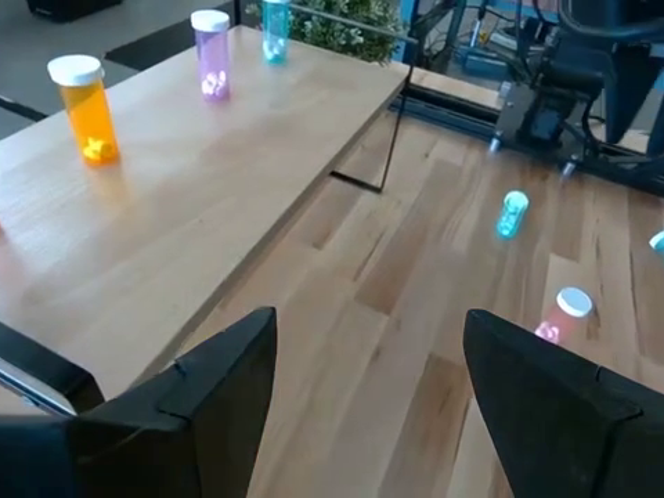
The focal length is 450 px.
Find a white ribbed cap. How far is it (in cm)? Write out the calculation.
Position in the image: (212, 21)
Edge pixels: (191, 20), (228, 20)
Apparent size = 228 - 191 = 37 px
True size ≈ 2.7 cm
Distance = focal length · true size / apparent size = 450 · 2.7 / 37 = 32.8 cm
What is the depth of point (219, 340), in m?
0.085
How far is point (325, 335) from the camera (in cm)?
39.3
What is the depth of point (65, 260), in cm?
23.1
